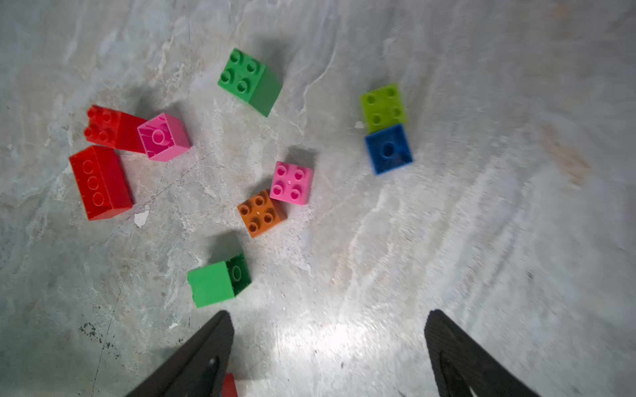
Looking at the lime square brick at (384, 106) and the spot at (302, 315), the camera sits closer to the lime square brick at (384, 106).
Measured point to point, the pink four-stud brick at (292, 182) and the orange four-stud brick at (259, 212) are 4.0cm apart.
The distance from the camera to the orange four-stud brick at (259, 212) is 20.4cm.
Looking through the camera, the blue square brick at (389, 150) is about 18.9cm away.
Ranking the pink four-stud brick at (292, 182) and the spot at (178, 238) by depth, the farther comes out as the spot at (178, 238).
